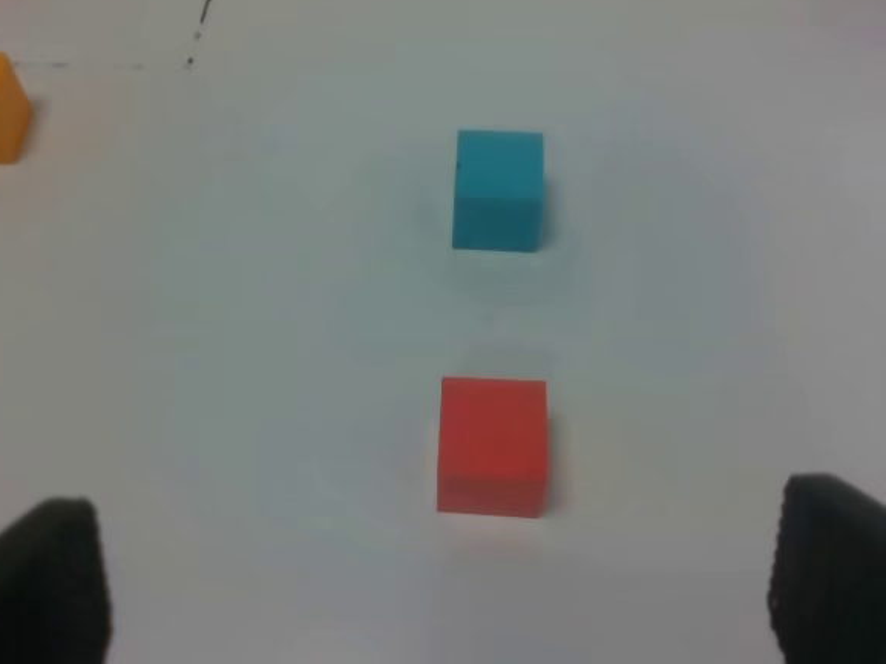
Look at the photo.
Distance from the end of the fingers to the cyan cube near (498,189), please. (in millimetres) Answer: about 307 mm
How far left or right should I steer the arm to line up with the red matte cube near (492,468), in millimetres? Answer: right: 38 mm
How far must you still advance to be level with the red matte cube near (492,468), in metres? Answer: about 0.190 m
